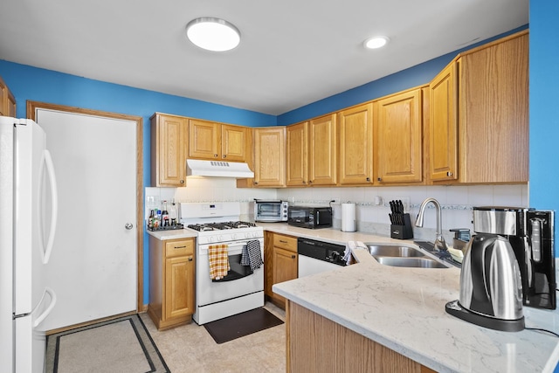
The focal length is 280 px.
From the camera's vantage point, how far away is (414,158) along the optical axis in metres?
2.41

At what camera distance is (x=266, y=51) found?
2.37 m

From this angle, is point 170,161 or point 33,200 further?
point 170,161

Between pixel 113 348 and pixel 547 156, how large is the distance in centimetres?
336

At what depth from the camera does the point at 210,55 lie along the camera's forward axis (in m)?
2.44

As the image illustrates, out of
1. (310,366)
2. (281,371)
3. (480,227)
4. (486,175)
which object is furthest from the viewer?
(281,371)

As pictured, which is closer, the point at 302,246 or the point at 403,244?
the point at 403,244

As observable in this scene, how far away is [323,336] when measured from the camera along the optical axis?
114 cm

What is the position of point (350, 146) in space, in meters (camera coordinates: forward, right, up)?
(2.94, 0.74, 0.42)

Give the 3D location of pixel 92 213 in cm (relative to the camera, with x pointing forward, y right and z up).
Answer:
(288, -192, -28)

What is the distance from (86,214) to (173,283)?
1.13 metres

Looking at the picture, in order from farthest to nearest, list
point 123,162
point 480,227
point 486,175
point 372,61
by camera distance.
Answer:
point 123,162
point 372,61
point 486,175
point 480,227

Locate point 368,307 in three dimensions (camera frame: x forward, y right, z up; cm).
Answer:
(109, 34, -46)

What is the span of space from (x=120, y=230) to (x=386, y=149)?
113 inches

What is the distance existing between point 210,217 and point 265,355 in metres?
1.79

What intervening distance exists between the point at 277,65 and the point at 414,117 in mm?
1322

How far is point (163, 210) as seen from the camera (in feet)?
10.8

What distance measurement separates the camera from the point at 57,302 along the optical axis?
8.83ft

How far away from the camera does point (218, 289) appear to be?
2.96 metres

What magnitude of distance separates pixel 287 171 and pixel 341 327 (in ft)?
9.13

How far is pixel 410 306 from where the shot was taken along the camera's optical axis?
109 cm

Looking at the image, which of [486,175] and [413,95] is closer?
[486,175]

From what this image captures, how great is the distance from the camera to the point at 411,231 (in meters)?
2.66
